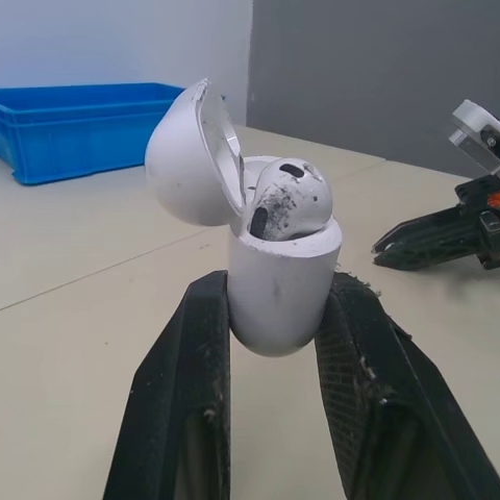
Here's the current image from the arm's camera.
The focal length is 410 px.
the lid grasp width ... 0.018 metres
